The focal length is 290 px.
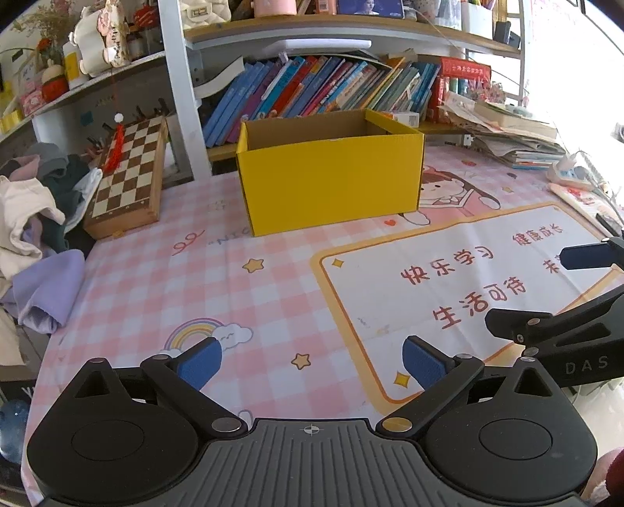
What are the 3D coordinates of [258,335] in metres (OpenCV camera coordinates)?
(-0.050, 0.060, 0.259)

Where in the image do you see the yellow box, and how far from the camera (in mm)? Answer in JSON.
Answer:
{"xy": [332, 183], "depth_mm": 351}

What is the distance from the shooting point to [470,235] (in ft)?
1.16

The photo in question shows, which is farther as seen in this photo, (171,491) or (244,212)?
(244,212)

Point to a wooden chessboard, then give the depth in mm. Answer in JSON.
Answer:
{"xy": [129, 176], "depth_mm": 437}

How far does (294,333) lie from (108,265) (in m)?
0.32

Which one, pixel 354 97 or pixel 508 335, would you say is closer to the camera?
pixel 508 335

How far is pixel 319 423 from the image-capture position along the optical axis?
0.06m

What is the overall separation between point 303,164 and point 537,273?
32.2 cm

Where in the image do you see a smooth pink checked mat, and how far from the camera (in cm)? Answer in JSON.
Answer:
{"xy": [156, 281], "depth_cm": 32.7}

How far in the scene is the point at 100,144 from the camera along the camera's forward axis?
0.59m

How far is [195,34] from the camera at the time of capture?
15.63 inches

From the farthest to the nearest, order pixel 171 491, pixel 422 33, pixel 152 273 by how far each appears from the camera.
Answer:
1. pixel 422 33
2. pixel 152 273
3. pixel 171 491

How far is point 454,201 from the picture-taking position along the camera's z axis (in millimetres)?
425

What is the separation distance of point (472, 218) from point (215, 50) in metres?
0.78

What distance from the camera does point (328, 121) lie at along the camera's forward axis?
0.49m

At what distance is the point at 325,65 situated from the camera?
0.56m

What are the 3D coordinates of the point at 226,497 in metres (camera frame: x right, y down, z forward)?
(-0.015, 0.040, 0.038)

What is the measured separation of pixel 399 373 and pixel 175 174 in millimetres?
651

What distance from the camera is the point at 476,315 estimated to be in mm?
251
